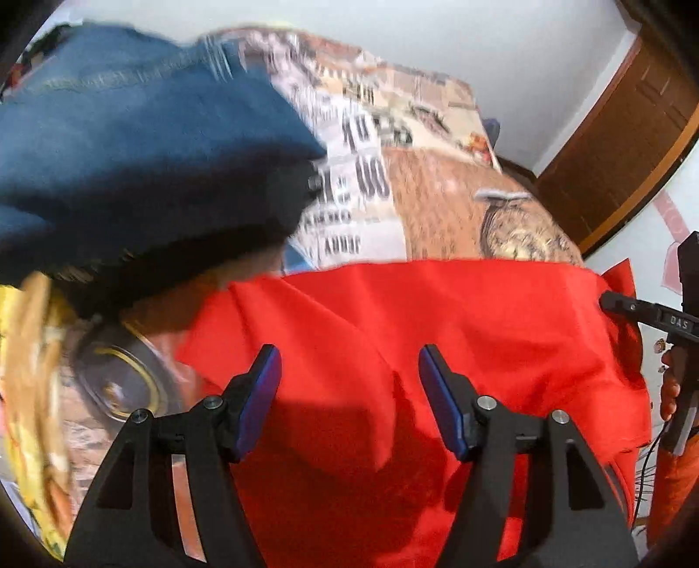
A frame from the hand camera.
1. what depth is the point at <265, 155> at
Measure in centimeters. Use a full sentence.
The estimated depth of the point at <265, 155> from the camera is 10.9 cm.
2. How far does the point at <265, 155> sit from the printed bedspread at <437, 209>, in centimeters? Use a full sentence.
Taking depth into account, the printed bedspread at <437, 209> and the point at <265, 155> are 19.0 cm apart.
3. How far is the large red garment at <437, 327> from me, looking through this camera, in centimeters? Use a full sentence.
The large red garment at <437, 327> is at a depth of 16.5 cm.
